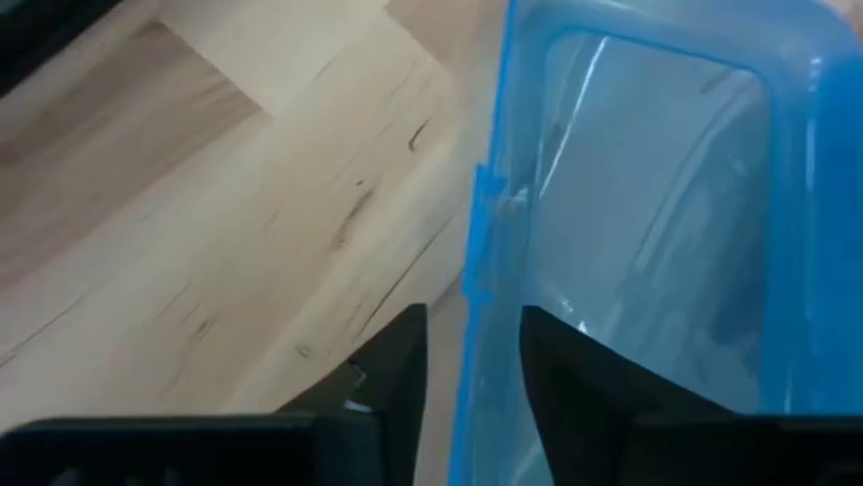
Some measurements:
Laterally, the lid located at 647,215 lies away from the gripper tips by 7.2 centimeters right.
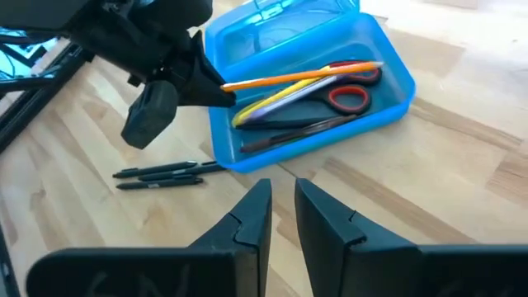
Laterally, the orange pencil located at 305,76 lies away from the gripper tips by 3.7 centimeters right.
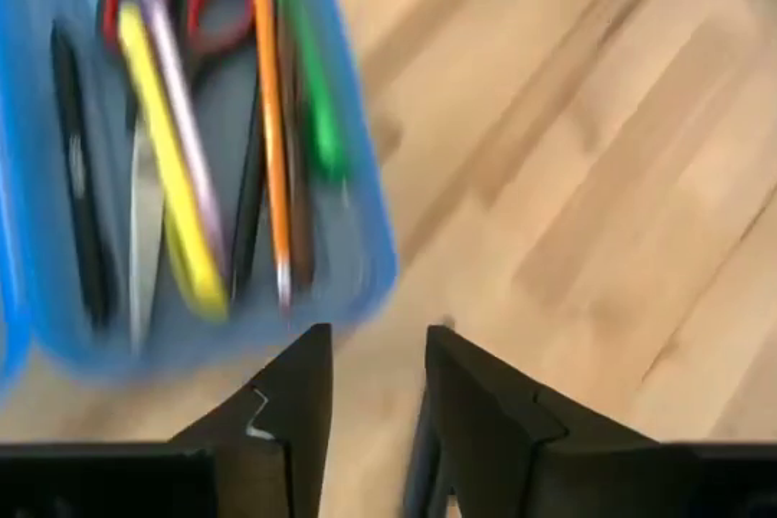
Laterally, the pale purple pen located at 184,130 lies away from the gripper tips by 7.8 centimeters left.
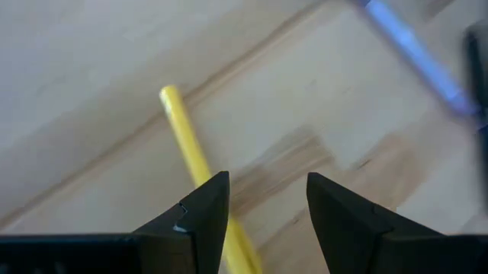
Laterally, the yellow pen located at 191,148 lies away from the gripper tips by 4.1 centimeters left.
